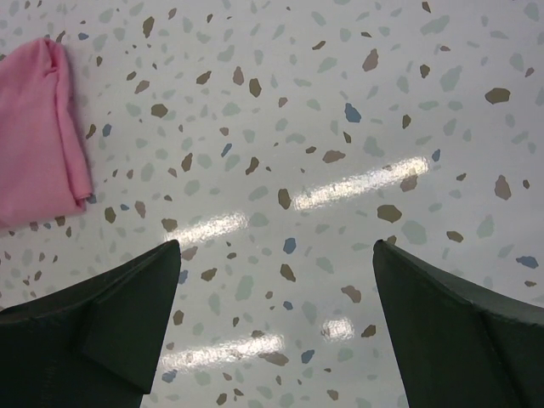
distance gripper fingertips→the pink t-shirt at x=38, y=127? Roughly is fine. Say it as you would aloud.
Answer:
forty centimetres
